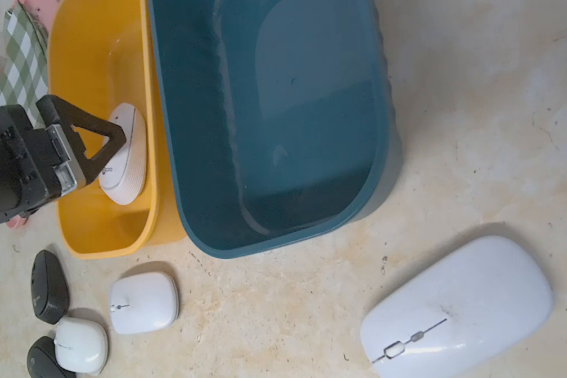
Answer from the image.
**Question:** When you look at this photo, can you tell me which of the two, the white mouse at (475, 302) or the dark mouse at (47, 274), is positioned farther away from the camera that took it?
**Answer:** The more distant is the dark mouse.

